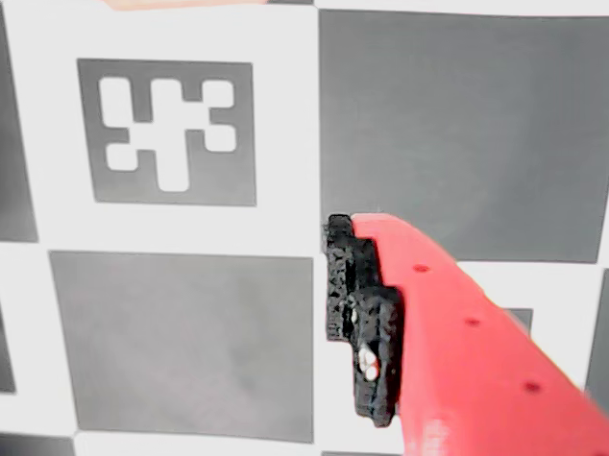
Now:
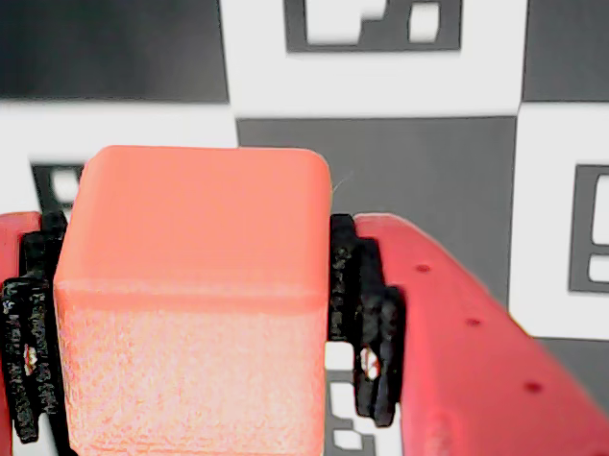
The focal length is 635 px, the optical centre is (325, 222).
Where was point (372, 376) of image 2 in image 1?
moved
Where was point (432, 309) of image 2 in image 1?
moved
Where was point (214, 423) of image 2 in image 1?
out of view
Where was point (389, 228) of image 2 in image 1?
moved
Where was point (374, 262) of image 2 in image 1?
on the gripper
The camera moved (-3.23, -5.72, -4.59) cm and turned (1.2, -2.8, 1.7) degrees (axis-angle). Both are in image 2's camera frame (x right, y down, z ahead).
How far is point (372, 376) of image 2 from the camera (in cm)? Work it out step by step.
Match in image 1: it moved, so can't triangulate
Estimated depth ≈ 10.0 cm
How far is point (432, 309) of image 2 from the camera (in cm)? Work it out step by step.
Match in image 1: it moved, so can't triangulate
Estimated depth ≈ 9.6 cm
